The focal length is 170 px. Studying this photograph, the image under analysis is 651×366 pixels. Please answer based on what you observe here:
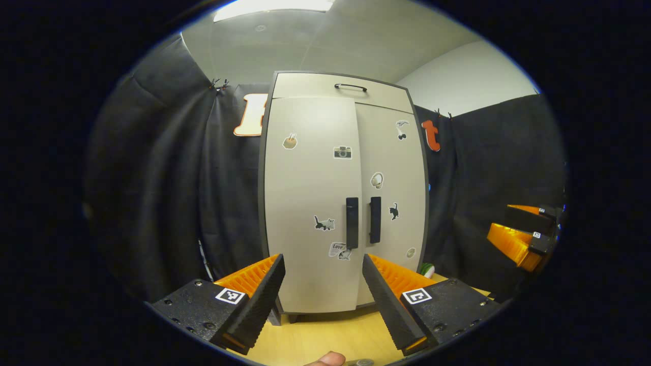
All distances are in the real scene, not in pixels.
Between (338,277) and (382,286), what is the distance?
0.308m

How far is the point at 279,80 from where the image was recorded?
369 millimetres

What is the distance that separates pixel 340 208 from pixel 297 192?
99 millimetres

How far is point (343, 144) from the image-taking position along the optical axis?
1.171 feet

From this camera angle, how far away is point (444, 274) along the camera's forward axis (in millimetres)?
914

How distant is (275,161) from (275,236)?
18.0 cm

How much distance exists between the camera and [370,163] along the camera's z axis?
406mm

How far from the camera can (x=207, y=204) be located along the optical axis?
0.541 m

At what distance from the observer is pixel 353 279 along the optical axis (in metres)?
0.341

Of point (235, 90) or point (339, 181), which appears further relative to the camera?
point (235, 90)

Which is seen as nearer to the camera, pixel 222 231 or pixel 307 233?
pixel 307 233

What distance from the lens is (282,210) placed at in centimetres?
32.5

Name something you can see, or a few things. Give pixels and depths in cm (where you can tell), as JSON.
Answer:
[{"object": "wooden table", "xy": [325, 335]}, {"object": "pale cabinet", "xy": [335, 193], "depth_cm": 34.6}]

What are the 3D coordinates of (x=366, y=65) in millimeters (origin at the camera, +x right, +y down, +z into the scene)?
(558, -1850, 1555)

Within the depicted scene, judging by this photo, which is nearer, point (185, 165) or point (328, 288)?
point (328, 288)

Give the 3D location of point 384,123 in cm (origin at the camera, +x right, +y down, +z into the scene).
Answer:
(17.4, -20.8, 42.3)

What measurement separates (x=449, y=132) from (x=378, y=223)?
118.1 cm

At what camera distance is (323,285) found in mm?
327
